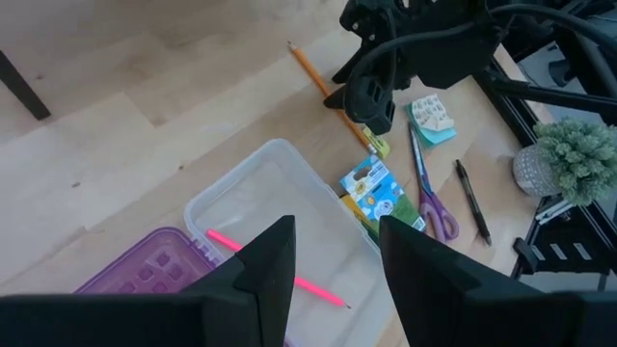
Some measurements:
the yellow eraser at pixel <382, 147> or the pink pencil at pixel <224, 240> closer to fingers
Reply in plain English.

Looks like the pink pencil.

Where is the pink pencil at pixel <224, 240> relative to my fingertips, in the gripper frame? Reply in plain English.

It's 3.6 inches left, 4.0 inches down and 6.3 inches forward.

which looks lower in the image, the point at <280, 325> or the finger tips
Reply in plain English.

The point at <280, 325> is lower in the image.

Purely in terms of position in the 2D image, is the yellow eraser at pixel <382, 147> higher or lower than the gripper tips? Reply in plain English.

In the 2D image, the yellow eraser at pixel <382, 147> appears higher than the gripper tips.

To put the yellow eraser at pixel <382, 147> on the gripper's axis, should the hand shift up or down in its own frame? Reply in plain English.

Move down.

